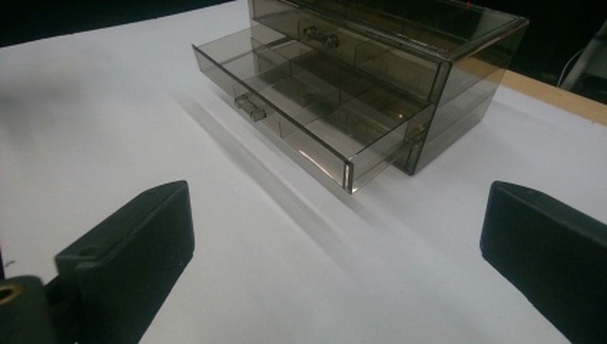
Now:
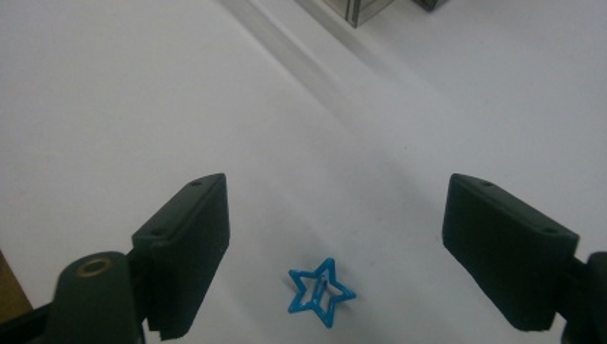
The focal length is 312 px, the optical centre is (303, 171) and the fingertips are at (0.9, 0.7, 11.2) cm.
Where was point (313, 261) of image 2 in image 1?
out of view
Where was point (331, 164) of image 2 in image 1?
[336, 309]
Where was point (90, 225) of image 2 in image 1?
out of view
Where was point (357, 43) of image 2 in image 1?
[355, 202]
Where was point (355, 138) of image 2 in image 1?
[357, 284]
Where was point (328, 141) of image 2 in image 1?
[333, 287]
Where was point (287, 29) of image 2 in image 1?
[297, 192]
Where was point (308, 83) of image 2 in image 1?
[315, 236]
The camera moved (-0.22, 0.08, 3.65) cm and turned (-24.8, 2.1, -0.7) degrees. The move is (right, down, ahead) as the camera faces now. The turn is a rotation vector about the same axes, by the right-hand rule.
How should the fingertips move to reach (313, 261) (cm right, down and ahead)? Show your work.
Match in image 1: out of view, so can't triangulate
Depth by eye ≈ 15.3 cm
Right of the camera = (x - centre x) · depth / focal length = (313 - 303) · 15.3 / 312 = 0.5 cm
Down from the camera = (y - centre y) · depth / focal length = (261 - 171) · 15.3 / 312 = 4.4 cm
Offset = (right, down, depth) - fingertips = (0.5, 4.4, 15.3) - (0.9, 0.7, 11.2) = (-0.4, 3.7, 4.1) cm
Between the fingers? no
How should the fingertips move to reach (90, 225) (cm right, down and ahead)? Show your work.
Match in image 1: out of view, so can't triangulate
Depth by eye ≈ 15.3 cm
Right of the camera = (x - centre x) · depth / focal length = (90 - 303) · 15.3 / 312 = -10.4 cm
Down from the camera = (y - centre y) · depth / focal length = (225 - 171) · 15.3 / 312 = 2.6 cm
Offset = (right, down, depth) - fingertips = (-10.4, 2.6, 15.3) - (0.9, 0.7, 11.2) = (-11.3, 1.9, 4.1) cm
Between the fingers? no
